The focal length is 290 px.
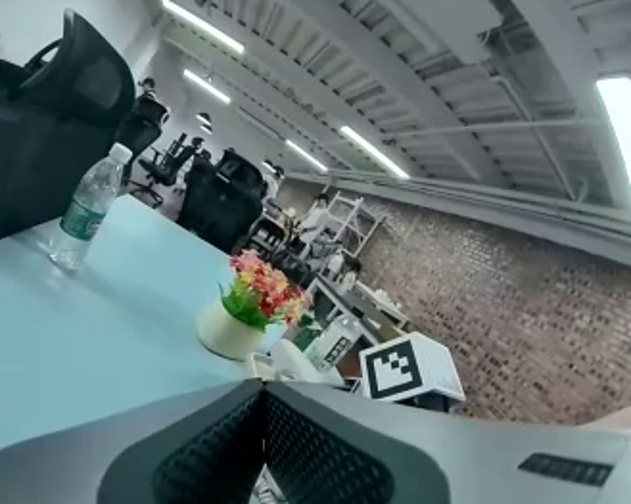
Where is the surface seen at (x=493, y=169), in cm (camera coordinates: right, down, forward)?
(226.2, -99.4, 336.1)

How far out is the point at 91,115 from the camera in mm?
432

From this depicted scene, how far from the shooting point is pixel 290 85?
3806 mm

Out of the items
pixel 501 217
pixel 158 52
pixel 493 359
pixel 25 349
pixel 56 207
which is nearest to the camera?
pixel 25 349

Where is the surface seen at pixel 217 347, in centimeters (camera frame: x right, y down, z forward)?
(-17.0, 17.4, 48.5)

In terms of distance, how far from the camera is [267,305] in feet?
1.563

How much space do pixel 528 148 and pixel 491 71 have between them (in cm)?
139.1

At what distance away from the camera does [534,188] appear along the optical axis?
3242mm

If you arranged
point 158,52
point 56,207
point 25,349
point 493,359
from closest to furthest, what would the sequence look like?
point 25,349 → point 56,207 → point 493,359 → point 158,52

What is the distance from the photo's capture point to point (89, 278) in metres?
0.403

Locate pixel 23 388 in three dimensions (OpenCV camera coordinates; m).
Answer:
(-0.282, 0.145, 0.189)

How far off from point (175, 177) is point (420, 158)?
3662mm

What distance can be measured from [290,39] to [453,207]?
10.306 ft

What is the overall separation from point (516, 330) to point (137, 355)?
3.360 metres

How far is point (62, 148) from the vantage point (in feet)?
1.279

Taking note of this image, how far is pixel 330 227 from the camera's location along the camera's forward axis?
16.364ft

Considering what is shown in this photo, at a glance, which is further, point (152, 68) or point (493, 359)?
point (152, 68)

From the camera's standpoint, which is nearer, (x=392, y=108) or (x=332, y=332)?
(x=332, y=332)

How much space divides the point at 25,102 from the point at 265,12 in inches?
147.75

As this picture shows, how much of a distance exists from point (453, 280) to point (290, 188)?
10.030ft

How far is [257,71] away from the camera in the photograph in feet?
13.453

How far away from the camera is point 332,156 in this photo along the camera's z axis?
502.7cm

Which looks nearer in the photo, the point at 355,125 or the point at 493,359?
the point at 493,359
